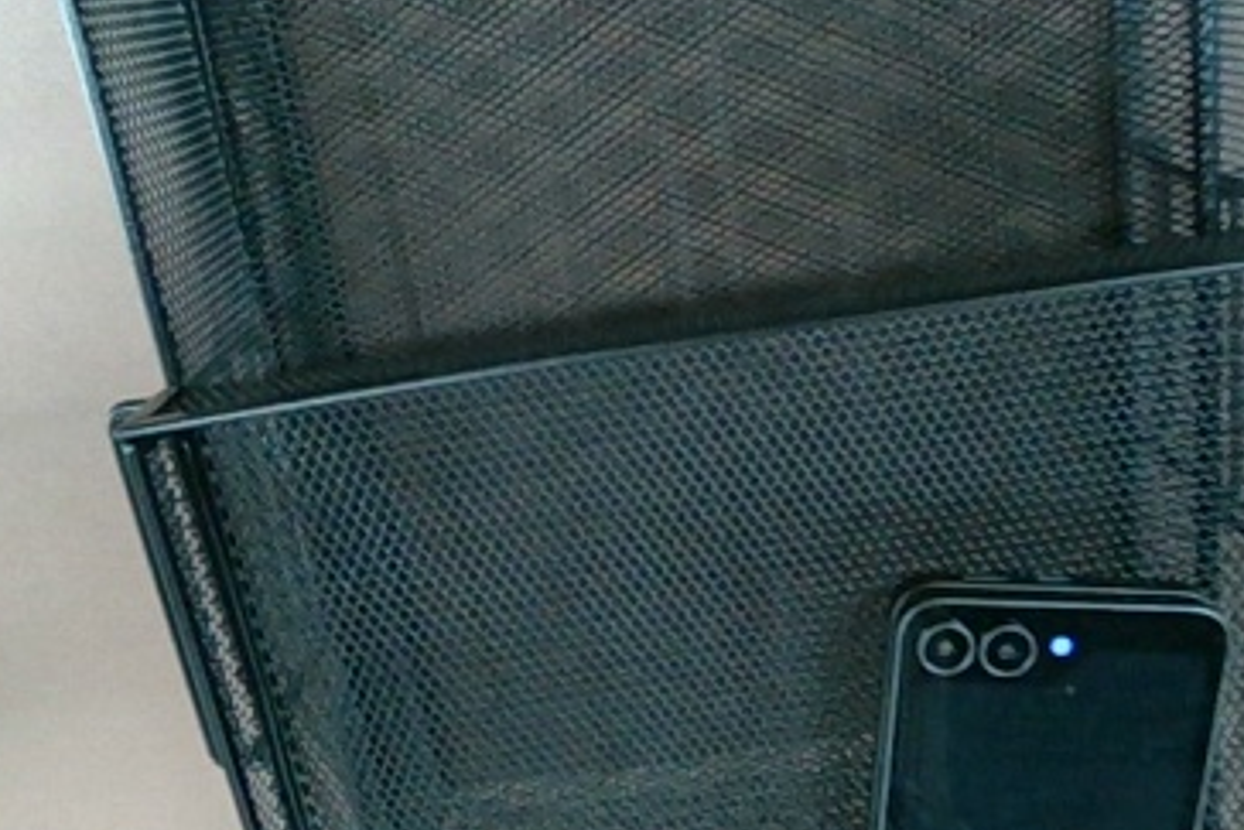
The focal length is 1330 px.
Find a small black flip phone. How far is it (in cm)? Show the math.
Pixel: (1050, 753)
Edge pixels: (883, 742), (1210, 766)
Size in the image = sqrt((1210 - 883)^2 + (766 - 742)^2) = 328 px
Real size: about 7.2 cm
Depth = focal length * real size / size in the image = 1330 * 7.2 / 328 = 29.2 cm
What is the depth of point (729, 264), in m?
0.398
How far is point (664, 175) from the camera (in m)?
0.390
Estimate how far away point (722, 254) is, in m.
0.397
